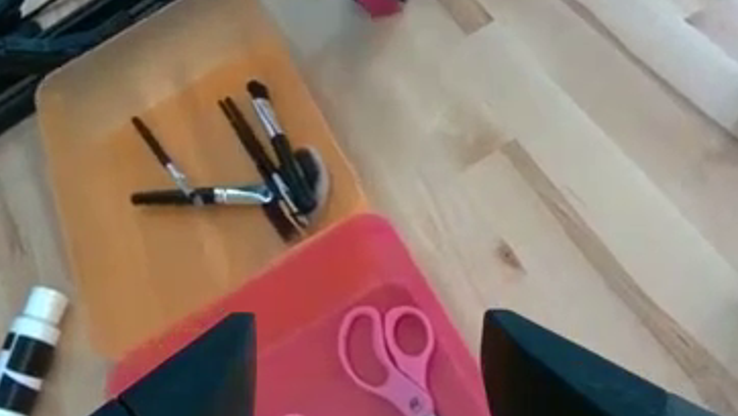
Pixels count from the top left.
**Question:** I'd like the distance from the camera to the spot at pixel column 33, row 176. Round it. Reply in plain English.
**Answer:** The depth is 56 cm.

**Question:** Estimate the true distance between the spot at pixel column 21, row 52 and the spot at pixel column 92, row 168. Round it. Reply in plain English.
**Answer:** They're about 13 cm apart.

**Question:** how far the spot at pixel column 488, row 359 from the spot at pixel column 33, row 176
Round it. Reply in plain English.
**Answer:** About 56 cm.

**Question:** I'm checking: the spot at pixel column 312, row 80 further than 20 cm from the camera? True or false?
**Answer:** true

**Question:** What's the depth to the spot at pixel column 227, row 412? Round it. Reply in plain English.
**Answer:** Estimated at 8 cm.

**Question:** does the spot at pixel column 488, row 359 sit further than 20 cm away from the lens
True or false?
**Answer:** false

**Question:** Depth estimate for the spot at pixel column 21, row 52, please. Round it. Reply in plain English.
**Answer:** It's about 55 cm away.

